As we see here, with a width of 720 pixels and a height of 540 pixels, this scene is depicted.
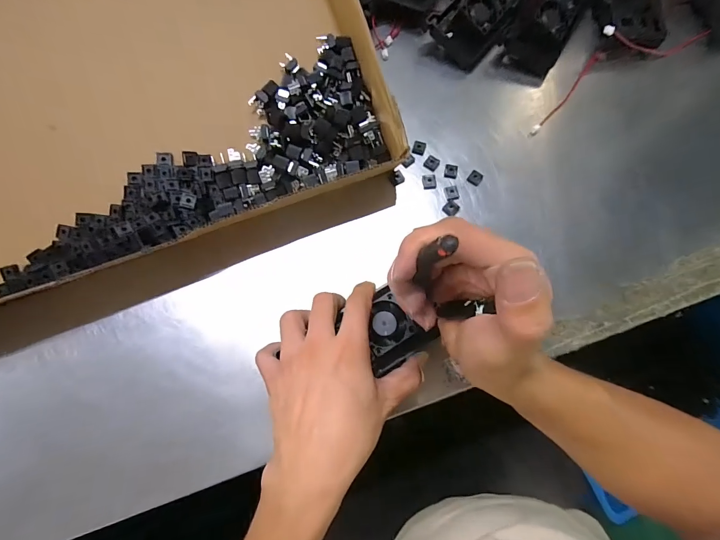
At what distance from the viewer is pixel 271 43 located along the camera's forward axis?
615mm

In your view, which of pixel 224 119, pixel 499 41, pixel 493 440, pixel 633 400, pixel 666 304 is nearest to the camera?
pixel 633 400

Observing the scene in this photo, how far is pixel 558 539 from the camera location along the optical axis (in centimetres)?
31.0

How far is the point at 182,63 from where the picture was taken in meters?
0.517

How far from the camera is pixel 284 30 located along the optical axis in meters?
0.619

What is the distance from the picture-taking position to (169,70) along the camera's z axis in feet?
1.647

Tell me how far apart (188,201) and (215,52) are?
365 millimetres

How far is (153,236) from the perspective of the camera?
327mm

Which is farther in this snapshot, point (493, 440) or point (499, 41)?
point (493, 440)

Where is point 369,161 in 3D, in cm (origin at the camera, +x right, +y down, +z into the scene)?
(1.0, -10.8, 34.6)

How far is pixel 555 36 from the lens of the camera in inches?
15.03

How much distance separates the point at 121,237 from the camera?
1.056 feet

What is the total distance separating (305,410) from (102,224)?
26.3cm

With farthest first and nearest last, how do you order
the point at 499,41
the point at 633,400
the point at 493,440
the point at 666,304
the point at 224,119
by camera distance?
the point at 224,119
the point at 493,440
the point at 499,41
the point at 666,304
the point at 633,400

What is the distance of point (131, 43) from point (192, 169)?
266 mm

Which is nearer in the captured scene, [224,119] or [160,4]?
[160,4]

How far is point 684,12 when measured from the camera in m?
0.433

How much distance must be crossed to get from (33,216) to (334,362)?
1.141ft

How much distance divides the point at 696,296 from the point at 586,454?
20.3 centimetres

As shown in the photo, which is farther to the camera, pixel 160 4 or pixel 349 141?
pixel 160 4

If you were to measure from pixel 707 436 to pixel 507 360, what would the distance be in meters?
0.219

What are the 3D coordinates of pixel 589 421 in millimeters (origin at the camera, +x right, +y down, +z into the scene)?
(160, 106, 243)

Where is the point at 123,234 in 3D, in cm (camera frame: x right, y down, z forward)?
(-21.8, -3.3, 32.3)
